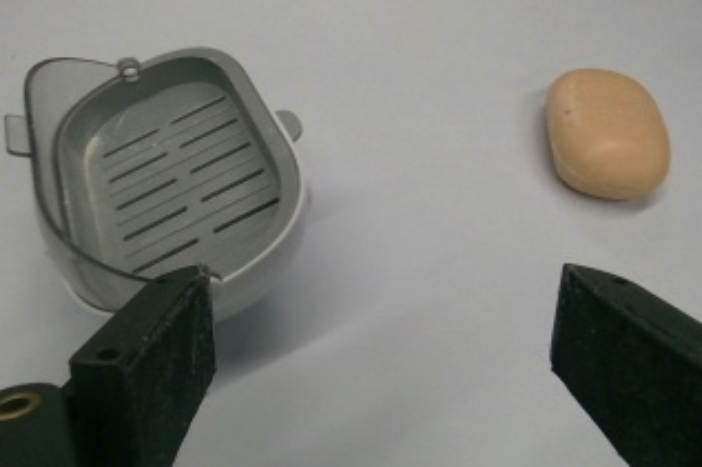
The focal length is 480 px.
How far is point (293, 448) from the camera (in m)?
0.161
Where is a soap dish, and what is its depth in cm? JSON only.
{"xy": [164, 187], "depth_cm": 18.6}
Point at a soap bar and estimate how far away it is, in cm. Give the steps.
Location: (607, 133)
Edge pixels: (548, 135), (667, 135)
Span in the image = 667 - 548 = 119 px
Actual span ≈ 5.7 cm
Distance = focal length × actual span / span in the image = 480 × 5.7 / 119 = 23.0 cm
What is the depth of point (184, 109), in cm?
20.6
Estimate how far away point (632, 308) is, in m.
0.079
